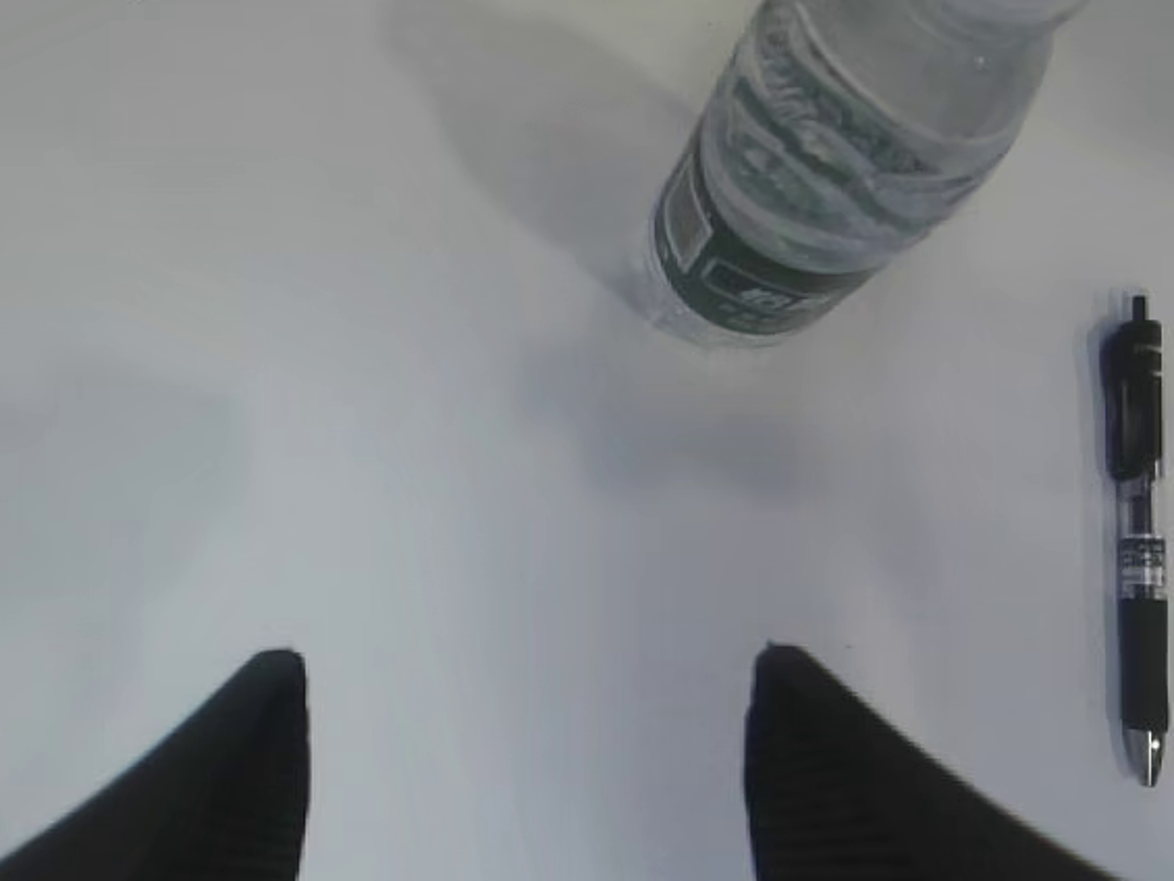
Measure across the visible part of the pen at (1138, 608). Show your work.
Physical size ~ 13.4 cm
Opposite edges: (1130, 317), (1143, 784)
Size in pixels = sqrt((1143 - 1130)**2 + (784 - 317)**2) = 467 px
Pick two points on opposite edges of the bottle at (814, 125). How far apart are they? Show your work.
Physical size ~ 5.4 cm
Opposite edges: (721, 77), (961, 201)
Size in pixels = sqrt((961 - 721)**2 + (201 - 77)**2) = 270 px
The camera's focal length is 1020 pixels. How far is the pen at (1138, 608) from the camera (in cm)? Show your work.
Depth = focal length * physical size / size in pixels = 1020 * 13.4 / 467 = 29.3 cm
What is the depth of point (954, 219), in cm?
30.9
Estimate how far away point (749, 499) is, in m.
0.29
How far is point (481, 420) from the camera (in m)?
0.29
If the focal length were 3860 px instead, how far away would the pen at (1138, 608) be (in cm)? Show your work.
Depth = focal length * physical size / size in pixels = 3860 * 13.4 / 467 = 110.8 cm
